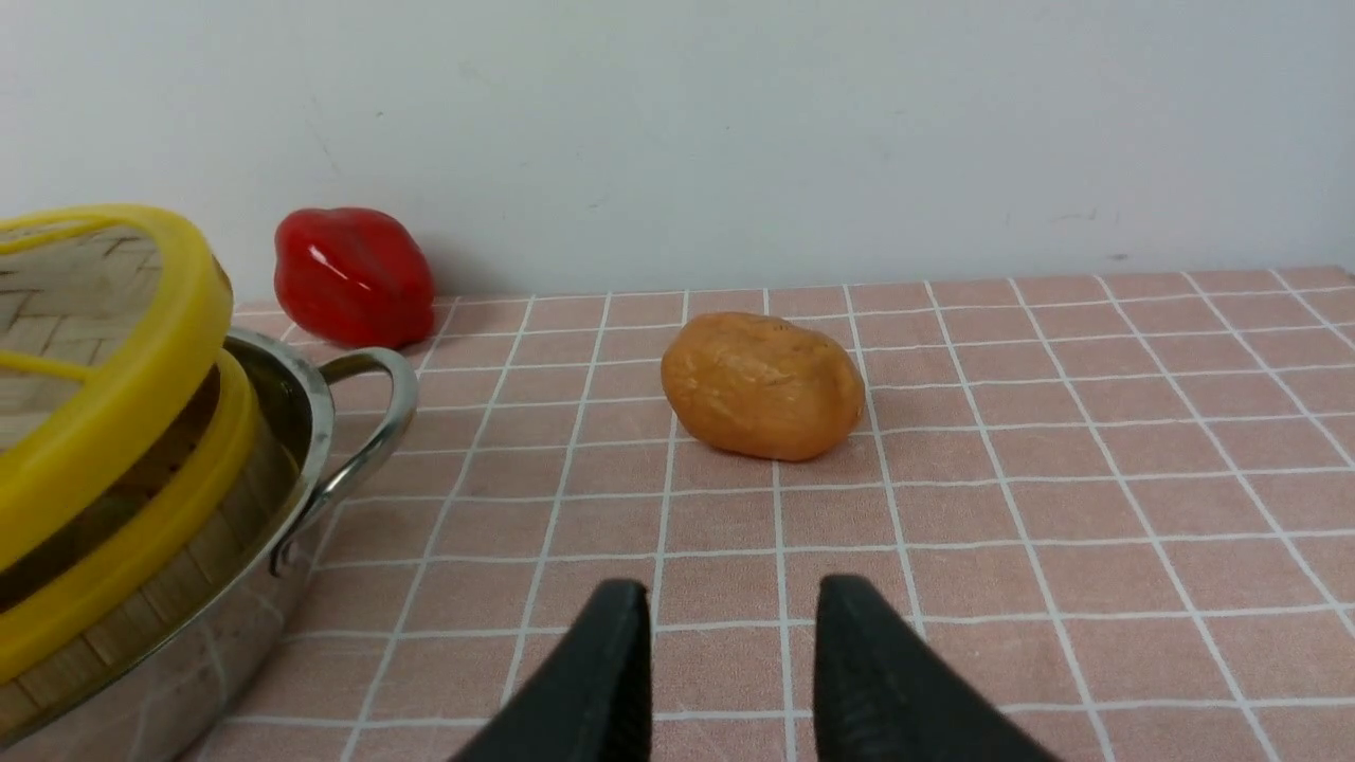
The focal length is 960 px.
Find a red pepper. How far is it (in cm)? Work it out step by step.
Position in the image: (349, 275)
Edges: (274, 278), (433, 278)
Size in pixels = 433 - 274 = 159 px
Actual size: about 8.6 cm
Depth = focal length * actual size / size in pixels = 960 * 8.6 / 159 = 51.9 cm
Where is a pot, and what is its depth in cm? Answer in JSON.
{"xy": [265, 594], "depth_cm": 31.0}
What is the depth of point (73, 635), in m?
0.26
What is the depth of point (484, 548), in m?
0.39
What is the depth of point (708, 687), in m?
0.32
